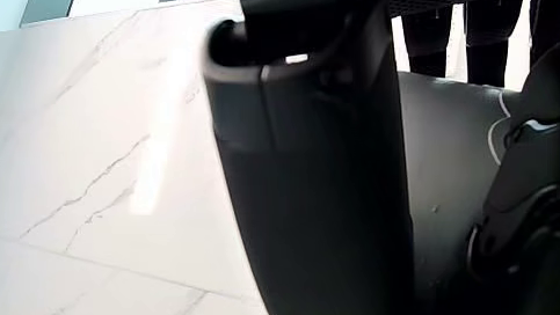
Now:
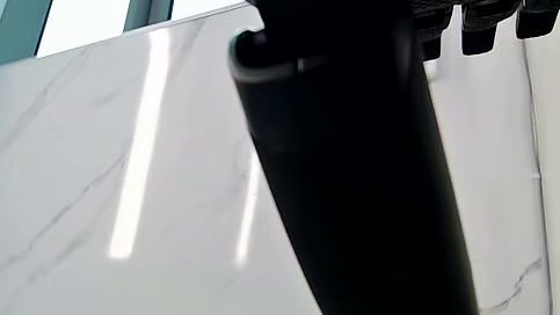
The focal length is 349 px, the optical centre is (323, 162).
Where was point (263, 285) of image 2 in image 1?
hidden
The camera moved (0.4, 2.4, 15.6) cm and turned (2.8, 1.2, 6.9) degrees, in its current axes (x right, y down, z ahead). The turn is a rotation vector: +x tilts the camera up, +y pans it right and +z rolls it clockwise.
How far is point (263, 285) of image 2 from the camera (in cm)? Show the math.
Match in image 1: hidden, so can't triangulate
Depth: about 53.6 cm
